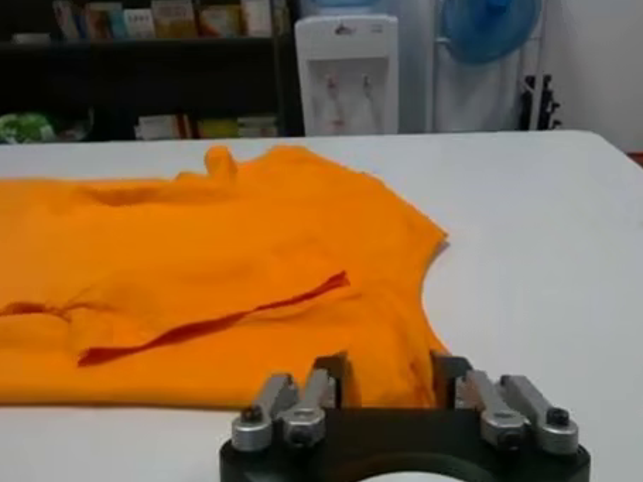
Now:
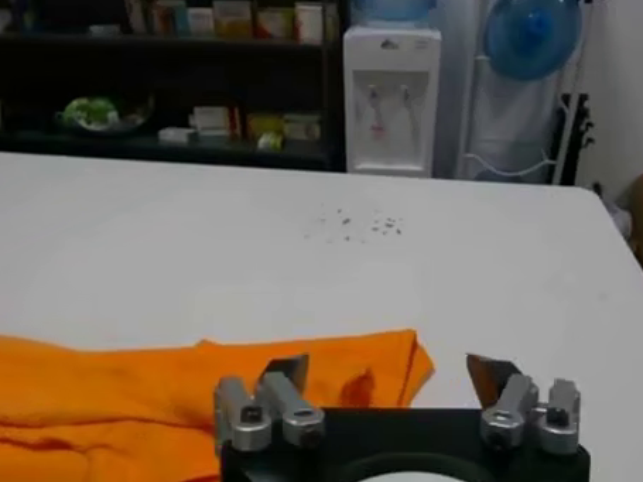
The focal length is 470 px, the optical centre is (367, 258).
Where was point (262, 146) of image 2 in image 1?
hidden
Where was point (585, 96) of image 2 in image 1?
[549, 78]
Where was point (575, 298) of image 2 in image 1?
[612, 229]
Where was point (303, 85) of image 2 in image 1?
[255, 86]
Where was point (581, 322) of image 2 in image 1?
[629, 253]
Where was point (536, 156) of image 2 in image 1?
hidden
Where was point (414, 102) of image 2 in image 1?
[375, 91]
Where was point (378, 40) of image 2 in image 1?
[331, 26]
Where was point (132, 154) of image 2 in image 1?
hidden
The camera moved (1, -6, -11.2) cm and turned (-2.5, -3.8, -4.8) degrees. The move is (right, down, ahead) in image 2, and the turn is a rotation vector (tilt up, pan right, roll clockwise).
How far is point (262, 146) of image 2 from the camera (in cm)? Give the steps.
In image 1: hidden, so can't triangulate
Depth by eye ≈ 174.2 cm
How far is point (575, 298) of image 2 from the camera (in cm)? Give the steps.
In image 1: (612, 229)
Lens distortion: small
With the camera's turn undone = (612, 229) rotated by (2.5, 3.8, 4.8) degrees = (656, 230)
Parallax in x = 656 − 575 = 81 px
Pixels from centre = 656 − 367 = 289 px
Depth = (focal length × move right − pixels from centre × move ahead) / parallax = (470 × 1 − 289 × (-11.2)) / 81 = (470 − (-3236.8)) / 81 = 3706.8 / 81 = 45.8 cm
